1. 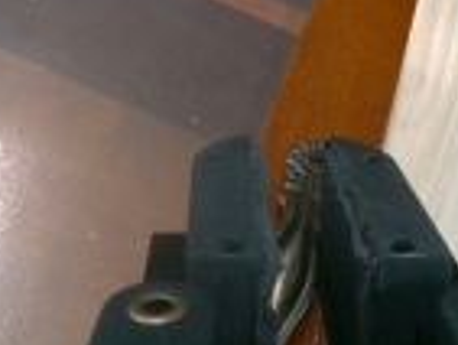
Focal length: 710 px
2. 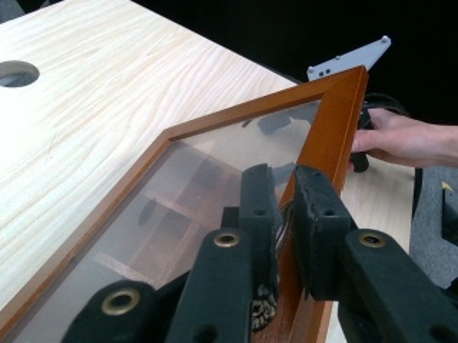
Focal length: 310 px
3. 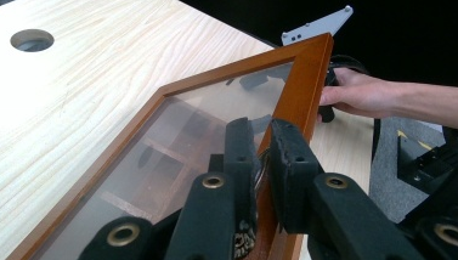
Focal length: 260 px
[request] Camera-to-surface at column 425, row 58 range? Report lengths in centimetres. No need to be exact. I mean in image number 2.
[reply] 51 cm
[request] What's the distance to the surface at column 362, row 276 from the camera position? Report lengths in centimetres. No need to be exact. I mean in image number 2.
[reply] 6 cm
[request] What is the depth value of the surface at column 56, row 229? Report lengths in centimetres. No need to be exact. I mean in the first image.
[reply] 17 cm
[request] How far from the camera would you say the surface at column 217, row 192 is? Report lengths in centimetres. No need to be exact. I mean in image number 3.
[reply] 7 cm
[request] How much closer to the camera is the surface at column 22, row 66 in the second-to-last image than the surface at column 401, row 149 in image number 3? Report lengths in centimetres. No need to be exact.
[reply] 107 cm
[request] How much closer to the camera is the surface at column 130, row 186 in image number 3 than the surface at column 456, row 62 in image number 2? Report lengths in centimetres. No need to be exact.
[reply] 27 cm
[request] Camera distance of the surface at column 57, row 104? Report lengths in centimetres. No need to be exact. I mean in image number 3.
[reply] 33 cm
